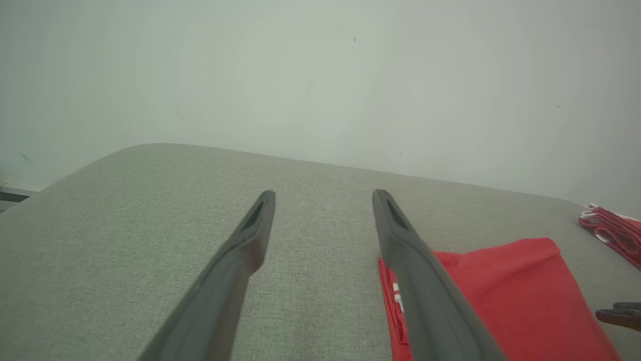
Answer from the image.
Please verify whether the lens is less than 0.4 m from the spot at (201, 252).

yes

Find out if the spot at (447, 96) is farther than 0.44 m from the camera

yes

In terms of distance from the camera, does the spot at (302, 299) exceed the spot at (440, 276)?

yes

Work out how far the spot at (440, 276) is from the spot at (302, 299). (in metres) Just the number.

0.169

